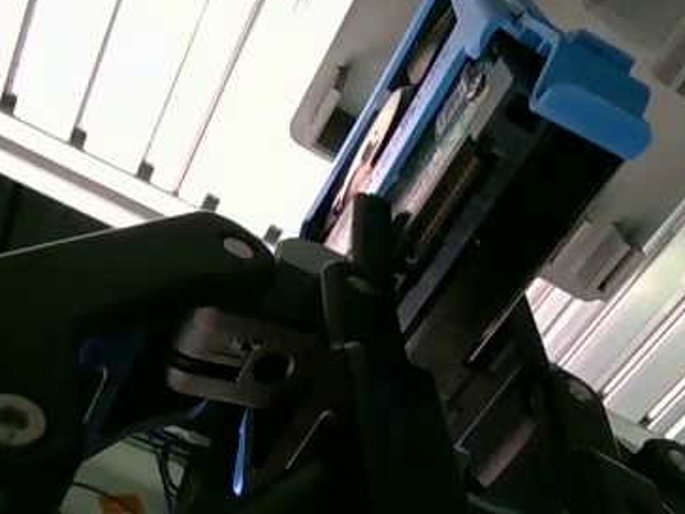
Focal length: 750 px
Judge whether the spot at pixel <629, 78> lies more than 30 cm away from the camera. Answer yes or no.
no
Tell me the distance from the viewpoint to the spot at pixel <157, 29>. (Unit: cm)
Depth: 39.4 cm.
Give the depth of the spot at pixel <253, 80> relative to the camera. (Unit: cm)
It's 40.2 cm away.
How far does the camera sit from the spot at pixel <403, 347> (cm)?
Close to 10.5 cm.
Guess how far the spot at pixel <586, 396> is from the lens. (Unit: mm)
It's about 124 mm away.
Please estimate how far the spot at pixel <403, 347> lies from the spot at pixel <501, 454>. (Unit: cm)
Around 3.2 cm.
